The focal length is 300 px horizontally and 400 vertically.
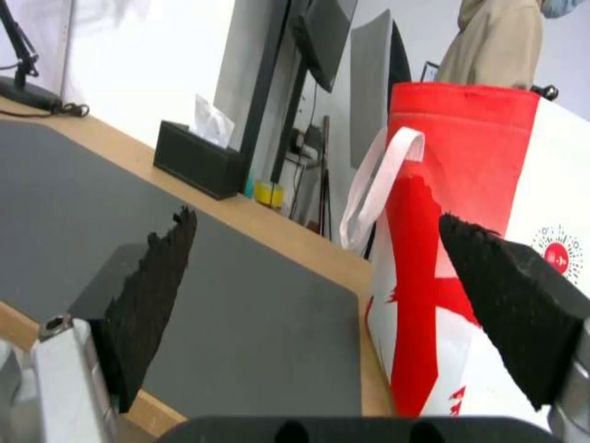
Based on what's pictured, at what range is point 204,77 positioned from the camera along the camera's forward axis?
3.084ft

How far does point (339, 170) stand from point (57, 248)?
272.7cm

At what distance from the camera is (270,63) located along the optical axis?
3.420ft

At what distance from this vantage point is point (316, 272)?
2.070ft

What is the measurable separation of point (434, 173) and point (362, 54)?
1.764 m

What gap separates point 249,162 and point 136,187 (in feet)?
1.795

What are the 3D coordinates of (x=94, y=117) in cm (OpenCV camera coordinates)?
(-69.4, -27.5, 105.3)

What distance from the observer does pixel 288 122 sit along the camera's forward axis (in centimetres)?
160.5

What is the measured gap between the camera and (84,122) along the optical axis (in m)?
0.911

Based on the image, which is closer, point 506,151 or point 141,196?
point 506,151

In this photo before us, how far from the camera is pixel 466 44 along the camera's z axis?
1.081 metres

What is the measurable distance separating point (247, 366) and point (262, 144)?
103.1cm

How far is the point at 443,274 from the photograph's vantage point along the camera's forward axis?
0.285 meters

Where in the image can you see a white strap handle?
(381, 178)

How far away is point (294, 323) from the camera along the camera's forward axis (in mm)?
460

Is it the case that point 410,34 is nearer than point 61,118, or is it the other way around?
point 61,118

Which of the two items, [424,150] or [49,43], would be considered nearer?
[424,150]

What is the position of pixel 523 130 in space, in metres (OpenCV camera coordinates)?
(0.192, -0.058, 0.251)
